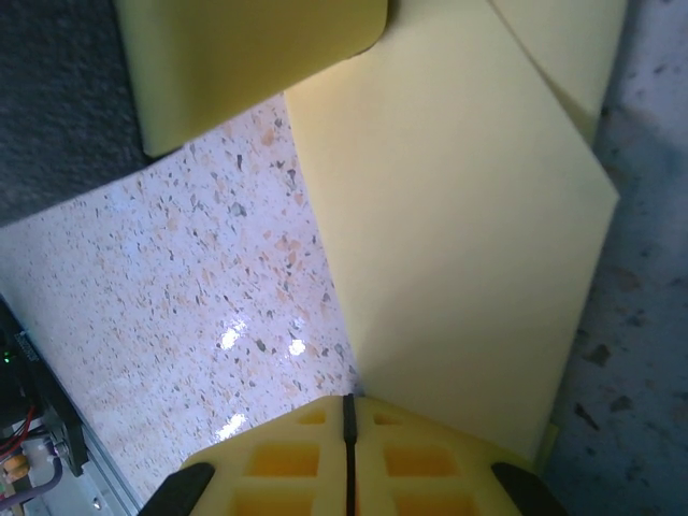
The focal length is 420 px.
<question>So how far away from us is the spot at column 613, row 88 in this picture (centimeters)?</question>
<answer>Approximately 4.8 cm.</answer>
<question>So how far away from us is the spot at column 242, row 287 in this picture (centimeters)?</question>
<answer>Approximately 11.1 cm.</answer>
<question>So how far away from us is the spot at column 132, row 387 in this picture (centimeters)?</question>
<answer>Approximately 20.2 cm.</answer>
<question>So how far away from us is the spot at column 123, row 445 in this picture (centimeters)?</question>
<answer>Approximately 24.7 cm.</answer>
